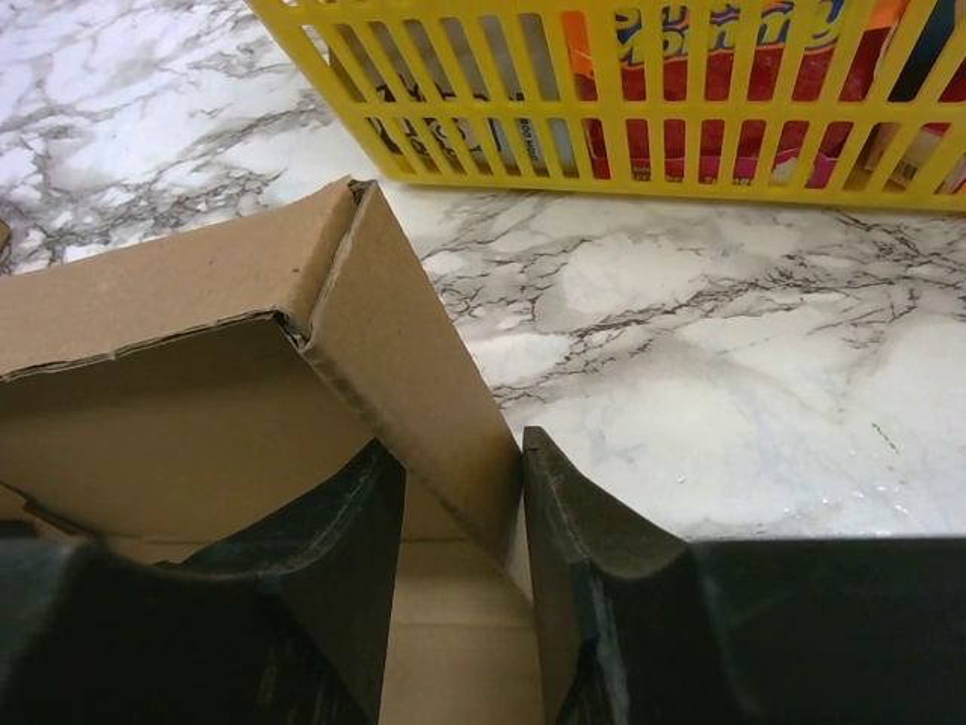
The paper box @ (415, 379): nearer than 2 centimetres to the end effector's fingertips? No
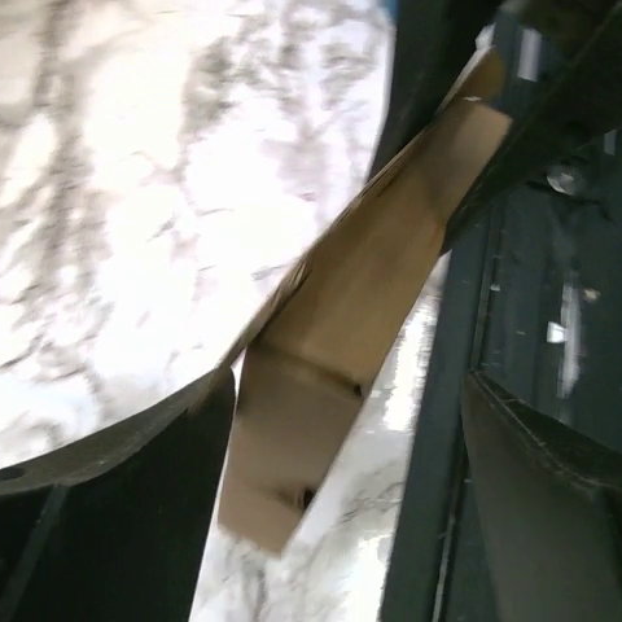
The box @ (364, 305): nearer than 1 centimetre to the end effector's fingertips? No
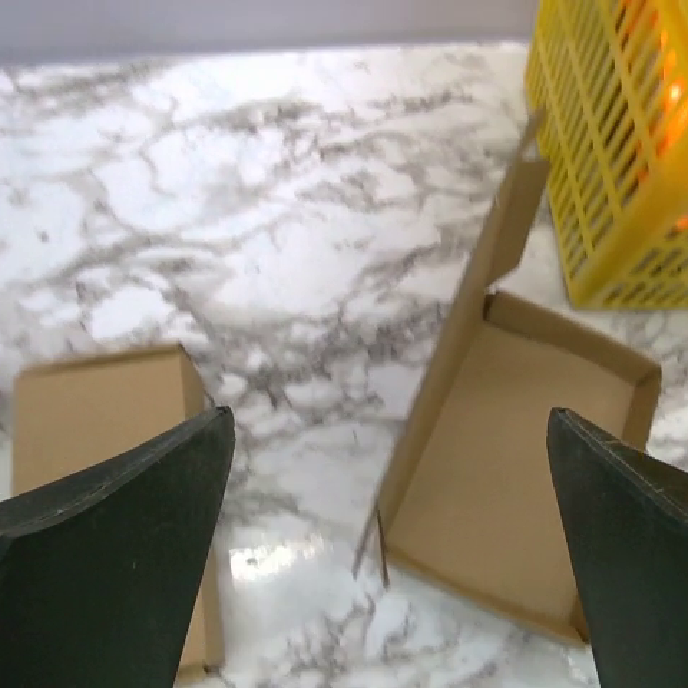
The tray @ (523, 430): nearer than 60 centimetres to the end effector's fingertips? Yes
